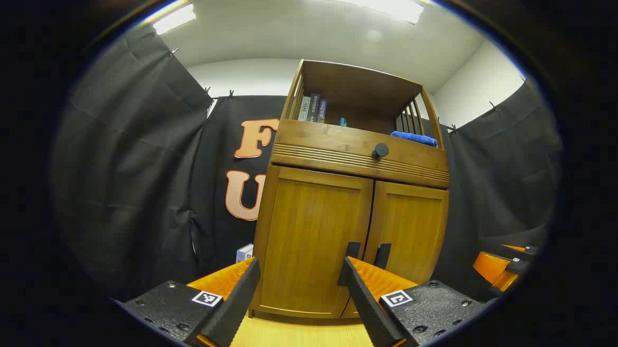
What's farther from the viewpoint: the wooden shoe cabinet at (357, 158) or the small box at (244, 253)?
the small box

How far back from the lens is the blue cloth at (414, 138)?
around 0.475m

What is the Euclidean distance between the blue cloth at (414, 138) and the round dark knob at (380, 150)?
around 0.206m

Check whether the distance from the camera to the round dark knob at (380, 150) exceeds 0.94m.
no

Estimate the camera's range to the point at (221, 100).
around 1.120m

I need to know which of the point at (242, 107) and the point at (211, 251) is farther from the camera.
the point at (242, 107)

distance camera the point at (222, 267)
around 0.836m

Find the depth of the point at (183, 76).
around 0.703m

